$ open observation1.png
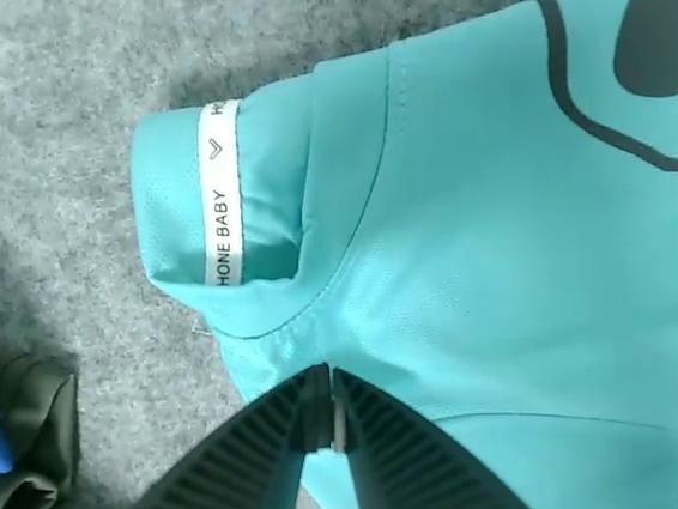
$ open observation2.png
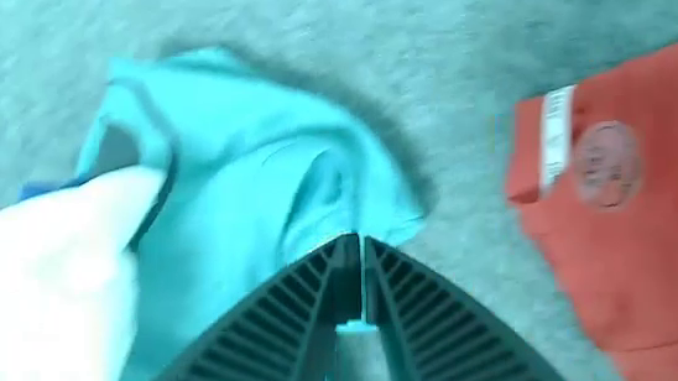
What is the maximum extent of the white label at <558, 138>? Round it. 4 centimetres
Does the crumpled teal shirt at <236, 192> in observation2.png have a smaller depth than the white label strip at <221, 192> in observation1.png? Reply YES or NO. NO
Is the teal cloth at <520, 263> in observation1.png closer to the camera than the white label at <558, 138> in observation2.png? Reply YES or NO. YES
